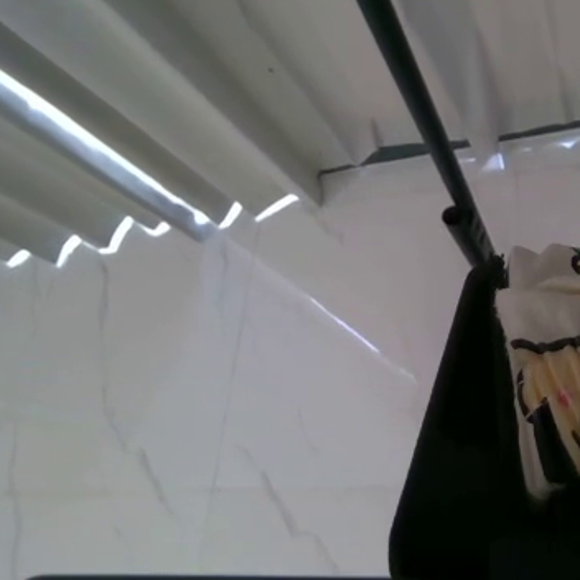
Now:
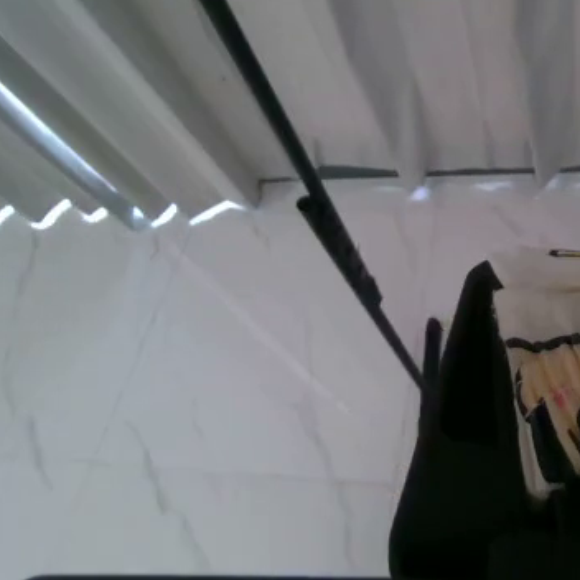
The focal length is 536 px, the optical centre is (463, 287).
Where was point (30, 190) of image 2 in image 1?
[93, 213]
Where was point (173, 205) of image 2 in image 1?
[237, 203]
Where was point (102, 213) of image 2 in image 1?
[166, 226]
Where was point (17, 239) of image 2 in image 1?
[87, 269]
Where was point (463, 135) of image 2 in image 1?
[536, 90]
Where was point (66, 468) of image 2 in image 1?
[186, 497]
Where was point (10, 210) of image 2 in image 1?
[76, 239]
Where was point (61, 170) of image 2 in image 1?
[117, 189]
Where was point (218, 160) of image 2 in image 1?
[276, 158]
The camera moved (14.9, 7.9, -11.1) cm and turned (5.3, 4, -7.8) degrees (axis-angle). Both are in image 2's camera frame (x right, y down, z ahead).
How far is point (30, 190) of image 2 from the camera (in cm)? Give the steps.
Match in image 1: (93, 213)
Lens distortion: too large to triangulate
Depth by eye ≈ 173.5 cm
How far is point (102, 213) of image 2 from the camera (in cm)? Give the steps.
Match in image 1: (166, 226)
Lens distortion: too large to triangulate
Depth by eye ≈ 176.5 cm
